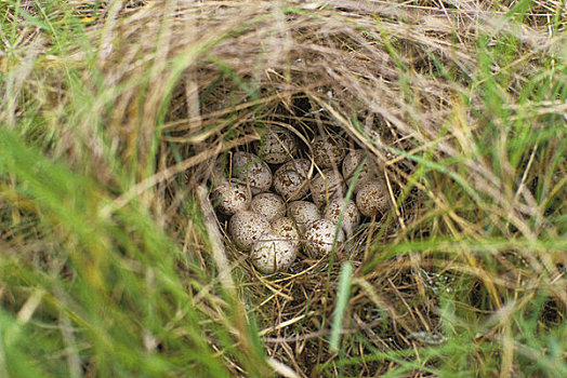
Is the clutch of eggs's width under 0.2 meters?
yes
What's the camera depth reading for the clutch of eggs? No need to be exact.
roughly 0.48 meters
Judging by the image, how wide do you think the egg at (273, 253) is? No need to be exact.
roughly 0.03 meters
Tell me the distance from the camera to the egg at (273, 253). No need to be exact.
roughly 0.43 meters
